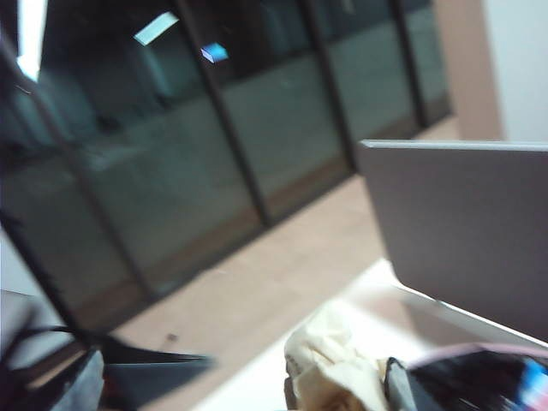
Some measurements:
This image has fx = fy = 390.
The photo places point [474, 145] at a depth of 0.54 m.
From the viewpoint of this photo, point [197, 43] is 2.75 m away.
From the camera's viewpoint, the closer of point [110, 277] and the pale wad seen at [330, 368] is the pale wad seen at [330, 368].
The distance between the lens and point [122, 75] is 2.53 m.
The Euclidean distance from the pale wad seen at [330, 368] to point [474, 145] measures 0.53 m.
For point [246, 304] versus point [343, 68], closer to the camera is point [246, 304].
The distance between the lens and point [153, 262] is 2.75 m.
